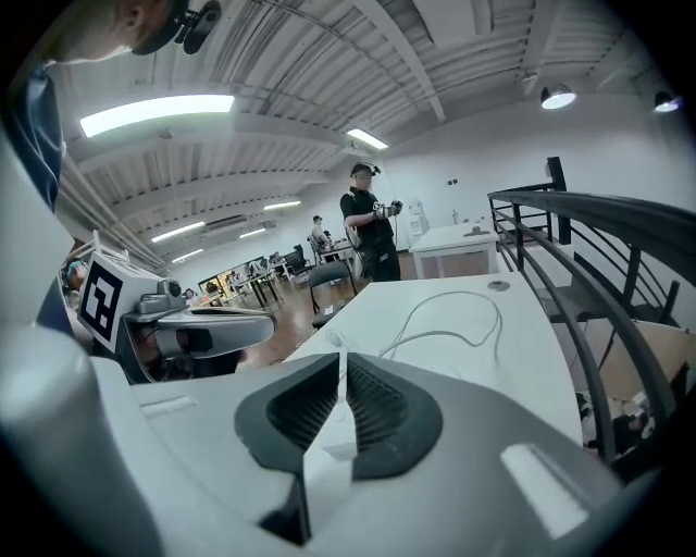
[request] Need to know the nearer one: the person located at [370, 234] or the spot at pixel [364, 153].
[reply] The person located at [370, 234].
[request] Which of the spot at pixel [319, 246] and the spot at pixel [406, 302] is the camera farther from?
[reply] The spot at pixel [319, 246].
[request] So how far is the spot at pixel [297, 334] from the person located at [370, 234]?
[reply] 1.84 metres.
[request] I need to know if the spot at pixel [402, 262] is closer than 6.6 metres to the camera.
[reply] Yes.
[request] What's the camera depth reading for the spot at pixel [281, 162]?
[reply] 2.93 metres.
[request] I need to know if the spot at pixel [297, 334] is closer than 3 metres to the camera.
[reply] Yes.
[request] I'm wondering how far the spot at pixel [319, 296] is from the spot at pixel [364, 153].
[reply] 3.25 metres.
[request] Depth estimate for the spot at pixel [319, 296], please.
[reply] 3.47 metres.
